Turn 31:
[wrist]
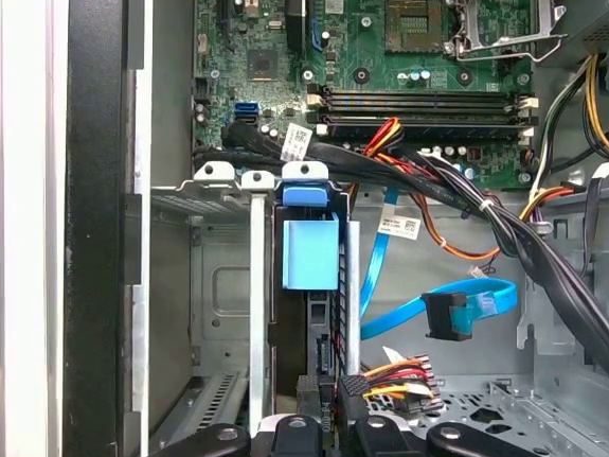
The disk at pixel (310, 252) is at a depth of 6 in.
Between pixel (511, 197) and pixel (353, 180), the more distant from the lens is pixel (511, 197).
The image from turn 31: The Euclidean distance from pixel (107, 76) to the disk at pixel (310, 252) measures 4 in.
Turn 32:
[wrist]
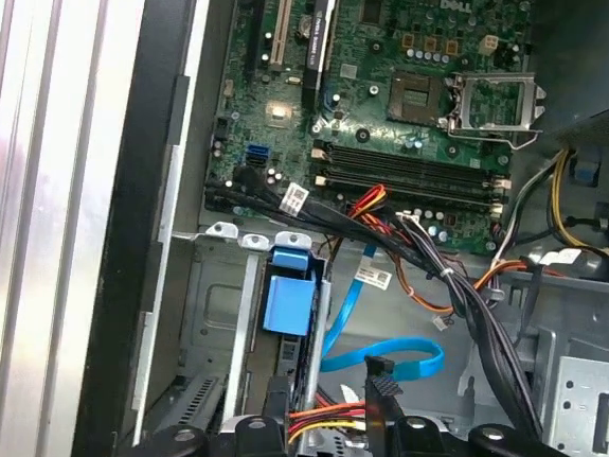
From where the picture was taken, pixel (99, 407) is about 7 in away.
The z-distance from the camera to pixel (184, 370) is 14 in.
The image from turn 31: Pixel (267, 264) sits 6 in from the camera.
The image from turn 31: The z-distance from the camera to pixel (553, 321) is 10 in.
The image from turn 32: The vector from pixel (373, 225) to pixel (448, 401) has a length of 7 in.
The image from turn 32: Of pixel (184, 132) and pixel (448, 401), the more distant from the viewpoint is pixel (448, 401).
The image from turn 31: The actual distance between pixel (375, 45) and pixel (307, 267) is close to 8 in.
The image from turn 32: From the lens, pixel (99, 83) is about 14 in away.
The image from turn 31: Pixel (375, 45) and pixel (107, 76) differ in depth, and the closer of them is pixel (107, 76).
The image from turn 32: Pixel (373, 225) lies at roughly 11 in from the camera.
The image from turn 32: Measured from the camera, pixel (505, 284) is 13 in away.
